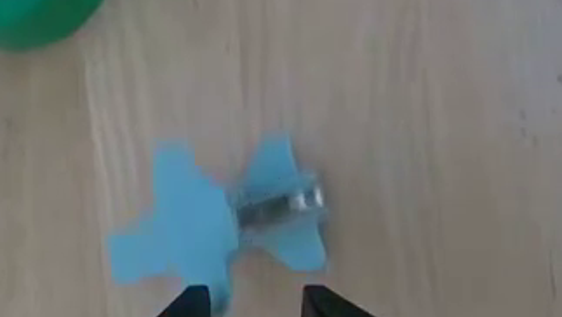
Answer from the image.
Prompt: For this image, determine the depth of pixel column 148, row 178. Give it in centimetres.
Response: 15.7cm.

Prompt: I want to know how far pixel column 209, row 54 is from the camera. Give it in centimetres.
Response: 15.7cm.

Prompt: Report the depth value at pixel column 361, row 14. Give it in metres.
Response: 0.153m.

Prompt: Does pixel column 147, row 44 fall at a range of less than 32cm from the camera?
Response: Yes.

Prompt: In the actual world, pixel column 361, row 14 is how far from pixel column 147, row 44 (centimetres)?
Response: 5.9cm.

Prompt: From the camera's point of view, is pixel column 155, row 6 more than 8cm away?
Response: Yes.

